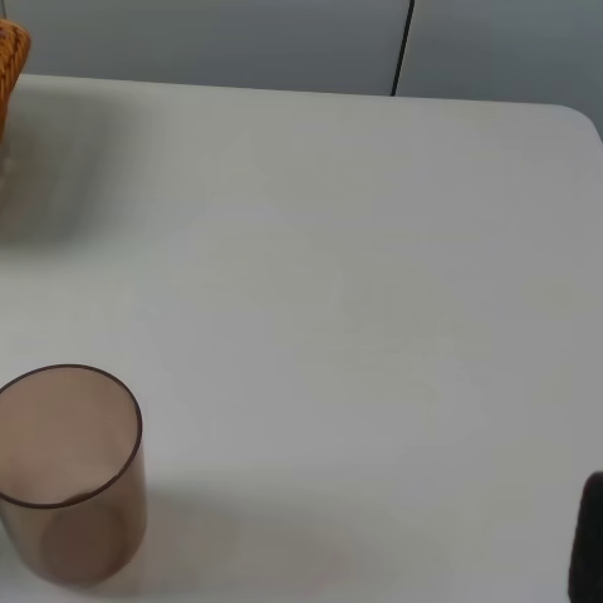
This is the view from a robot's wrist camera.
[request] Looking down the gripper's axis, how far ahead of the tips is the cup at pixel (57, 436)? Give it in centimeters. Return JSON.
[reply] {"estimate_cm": 21.2}
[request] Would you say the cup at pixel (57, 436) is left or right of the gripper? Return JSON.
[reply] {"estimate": "left"}
